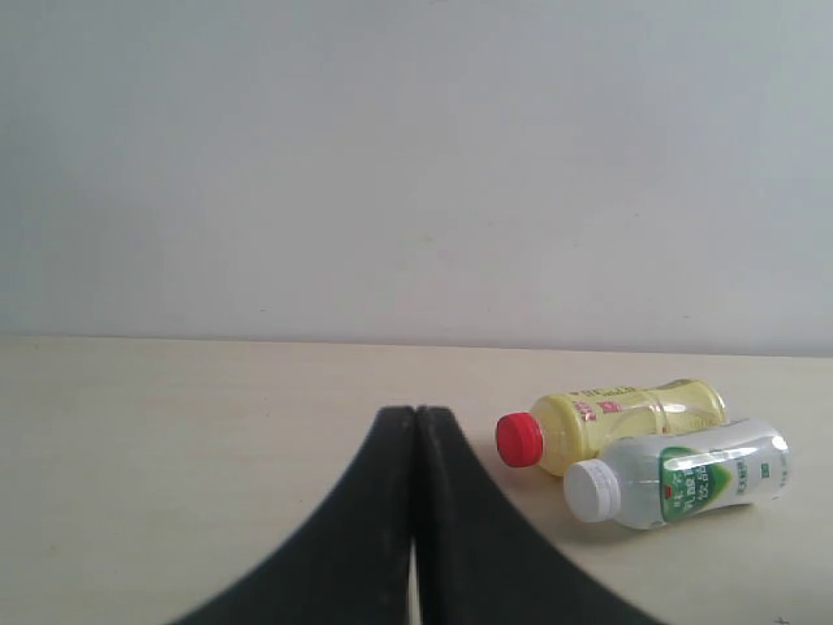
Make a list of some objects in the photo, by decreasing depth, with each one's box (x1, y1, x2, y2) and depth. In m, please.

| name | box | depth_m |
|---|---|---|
| yellow bottle | [496, 379, 725, 477] | 0.491 |
| white plastic bottle | [565, 419, 790, 529] | 0.436 |

